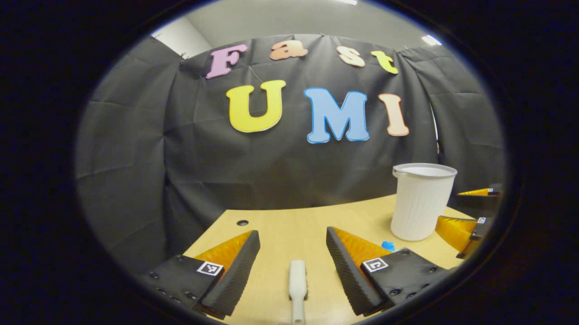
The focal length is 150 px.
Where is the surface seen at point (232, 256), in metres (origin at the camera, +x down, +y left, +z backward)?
(0.079, 0.042, -0.083)

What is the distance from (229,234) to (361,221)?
1.804ft

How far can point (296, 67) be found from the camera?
0.67 meters

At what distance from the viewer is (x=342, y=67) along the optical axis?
67.0 cm

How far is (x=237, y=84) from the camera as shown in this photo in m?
0.70

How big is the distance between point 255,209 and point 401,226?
2.289 ft

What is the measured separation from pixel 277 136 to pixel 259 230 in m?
0.50

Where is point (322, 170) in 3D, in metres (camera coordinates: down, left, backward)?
(0.030, -0.178, -0.738)

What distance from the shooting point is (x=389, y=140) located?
71.4 centimetres

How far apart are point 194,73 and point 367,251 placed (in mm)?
1241

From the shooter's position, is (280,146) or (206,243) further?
(280,146)

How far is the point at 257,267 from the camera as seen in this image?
307mm

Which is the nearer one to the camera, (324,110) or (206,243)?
(206,243)

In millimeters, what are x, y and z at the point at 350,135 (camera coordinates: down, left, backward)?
(-177, -324, -696)

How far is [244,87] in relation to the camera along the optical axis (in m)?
0.68

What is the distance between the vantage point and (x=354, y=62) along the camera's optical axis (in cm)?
64.6

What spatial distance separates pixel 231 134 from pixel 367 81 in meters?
0.89

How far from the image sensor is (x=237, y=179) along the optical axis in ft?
2.38

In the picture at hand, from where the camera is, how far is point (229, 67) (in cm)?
67.9

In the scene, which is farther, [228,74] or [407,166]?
[228,74]

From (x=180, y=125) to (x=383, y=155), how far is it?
4.108ft
